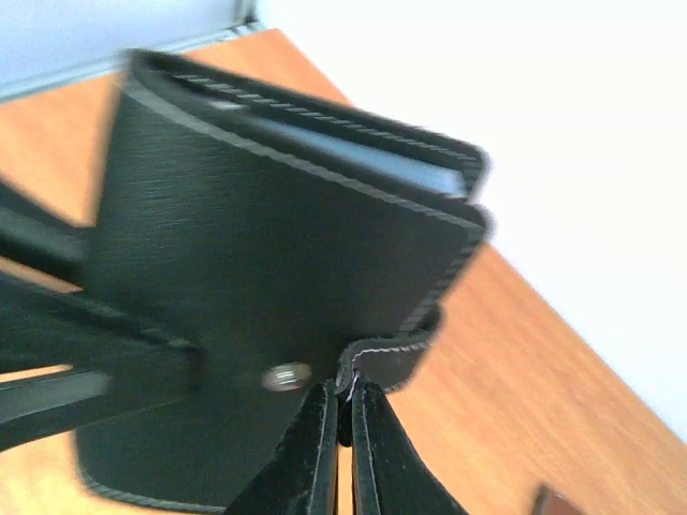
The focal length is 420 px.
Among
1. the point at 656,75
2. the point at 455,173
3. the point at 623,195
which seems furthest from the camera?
the point at 623,195

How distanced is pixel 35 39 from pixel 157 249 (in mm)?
614

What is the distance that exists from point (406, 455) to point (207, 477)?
66 mm

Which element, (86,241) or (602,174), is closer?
(86,241)

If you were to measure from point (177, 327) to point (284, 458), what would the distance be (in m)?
0.035

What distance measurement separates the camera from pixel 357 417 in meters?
0.074

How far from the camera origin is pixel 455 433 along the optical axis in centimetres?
46.1

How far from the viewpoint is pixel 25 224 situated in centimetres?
8.2

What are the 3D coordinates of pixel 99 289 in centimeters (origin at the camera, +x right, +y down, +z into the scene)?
(-4.5, 0.6, 7.8)

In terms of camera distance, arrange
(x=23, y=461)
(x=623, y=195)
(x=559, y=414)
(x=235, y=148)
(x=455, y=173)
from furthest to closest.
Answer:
(x=559, y=414), (x=623, y=195), (x=23, y=461), (x=455, y=173), (x=235, y=148)

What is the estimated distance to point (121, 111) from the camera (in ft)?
0.203

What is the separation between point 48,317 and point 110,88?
0.560 m

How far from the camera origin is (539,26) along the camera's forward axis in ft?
1.412

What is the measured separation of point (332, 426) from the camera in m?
0.073

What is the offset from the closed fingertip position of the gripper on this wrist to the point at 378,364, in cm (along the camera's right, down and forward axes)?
(0.8, -1.0, -0.4)

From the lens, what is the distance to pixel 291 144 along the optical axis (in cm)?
6.5

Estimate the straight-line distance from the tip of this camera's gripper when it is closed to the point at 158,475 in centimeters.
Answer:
5.0

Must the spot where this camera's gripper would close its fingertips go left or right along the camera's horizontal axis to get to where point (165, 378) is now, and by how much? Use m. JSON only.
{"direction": "left", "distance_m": 0.035}

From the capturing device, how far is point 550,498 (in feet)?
1.458

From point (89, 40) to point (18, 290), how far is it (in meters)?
0.633

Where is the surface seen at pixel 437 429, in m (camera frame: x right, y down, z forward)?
(0.105, 0.191, 0.457)

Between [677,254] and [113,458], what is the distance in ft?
1.792

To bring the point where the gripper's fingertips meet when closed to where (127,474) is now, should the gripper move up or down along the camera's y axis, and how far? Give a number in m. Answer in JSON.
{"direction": "down", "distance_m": 0.020}

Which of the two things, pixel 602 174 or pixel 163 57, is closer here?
pixel 163 57

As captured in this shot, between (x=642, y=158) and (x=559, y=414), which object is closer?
(x=642, y=158)

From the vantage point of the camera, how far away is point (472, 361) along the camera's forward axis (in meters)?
0.511

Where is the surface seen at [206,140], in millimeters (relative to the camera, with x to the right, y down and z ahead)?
(-20, -17, 62)
